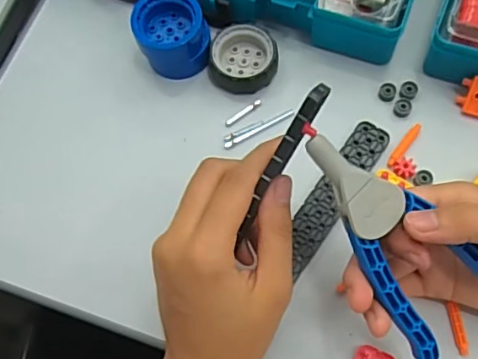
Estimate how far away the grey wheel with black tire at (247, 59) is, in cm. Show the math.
Edges: (208, 59), (278, 59)
Actual span ≈ 5.1 cm
Apparent span = 278 − 208 = 70 px
Focal length ≈ 550 px
Depth = focal length × actual span ÷ apparent span = 550 × 5.1 ÷ 70 = 40.1 cm
